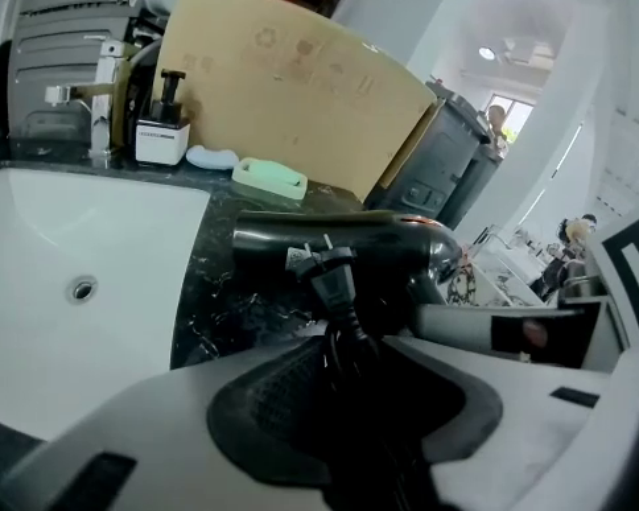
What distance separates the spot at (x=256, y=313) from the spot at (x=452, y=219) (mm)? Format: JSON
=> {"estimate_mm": 1372}
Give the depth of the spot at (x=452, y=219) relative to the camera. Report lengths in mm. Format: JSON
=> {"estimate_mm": 1129}
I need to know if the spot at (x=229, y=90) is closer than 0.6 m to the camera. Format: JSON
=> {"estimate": true}
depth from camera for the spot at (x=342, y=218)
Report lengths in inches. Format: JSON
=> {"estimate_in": 5.9}
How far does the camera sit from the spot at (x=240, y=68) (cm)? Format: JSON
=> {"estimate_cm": 23.0}
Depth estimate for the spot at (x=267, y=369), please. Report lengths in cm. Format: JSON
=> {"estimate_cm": 6.8}
